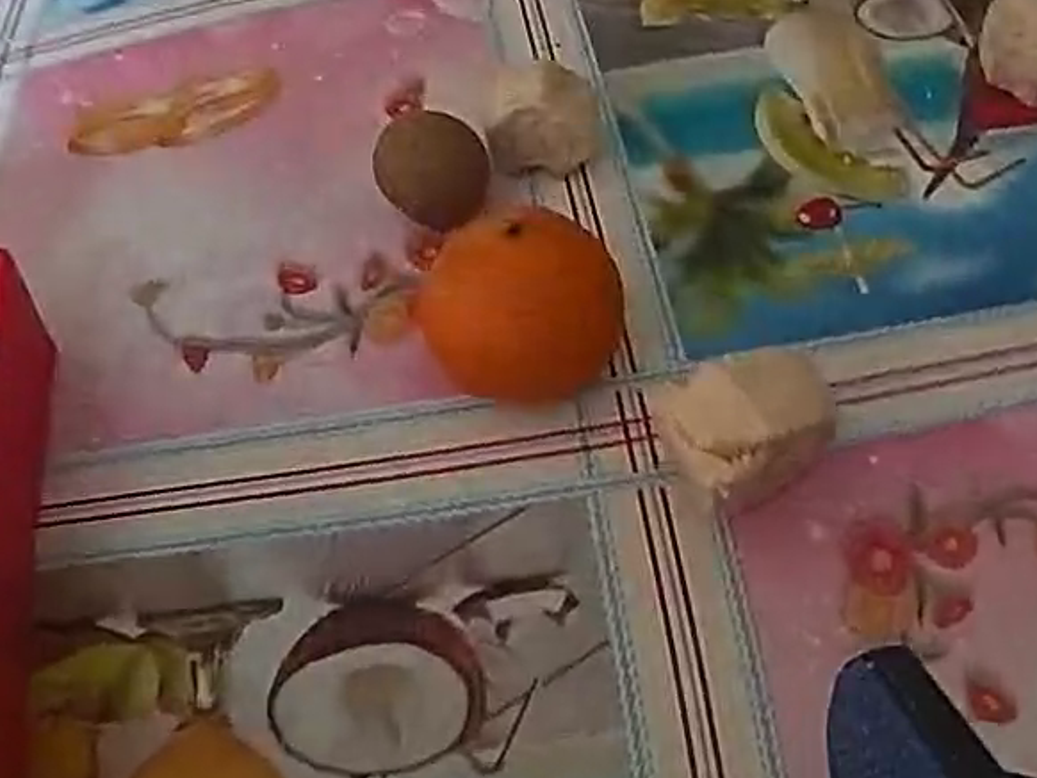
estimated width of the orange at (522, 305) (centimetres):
3
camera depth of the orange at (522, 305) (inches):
7
